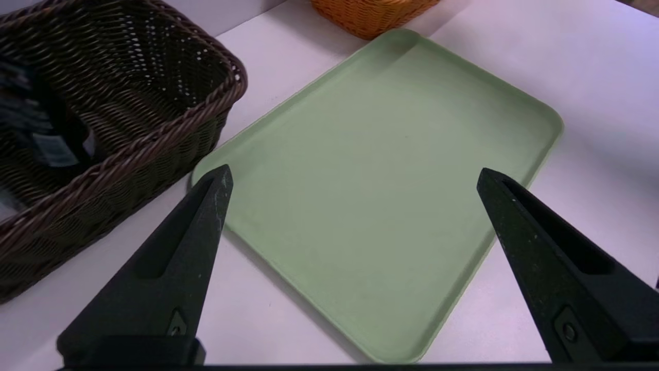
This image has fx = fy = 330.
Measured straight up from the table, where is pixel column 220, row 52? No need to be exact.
Its height is 0.10m.

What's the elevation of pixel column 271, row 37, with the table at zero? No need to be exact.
Its height is 0.00m.

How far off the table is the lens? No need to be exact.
It's 0.29m up.

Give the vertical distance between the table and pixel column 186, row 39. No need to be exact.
Its height is 0.10m.

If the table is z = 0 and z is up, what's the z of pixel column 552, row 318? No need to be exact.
It's 0.21m up.

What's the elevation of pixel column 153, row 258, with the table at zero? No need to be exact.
It's 0.22m up.

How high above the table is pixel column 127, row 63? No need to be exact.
Its height is 0.04m.

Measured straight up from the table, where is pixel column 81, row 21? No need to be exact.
It's 0.10m up.

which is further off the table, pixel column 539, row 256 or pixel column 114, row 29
It's pixel column 539, row 256.

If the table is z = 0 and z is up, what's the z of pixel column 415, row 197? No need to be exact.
Its height is 0.00m.

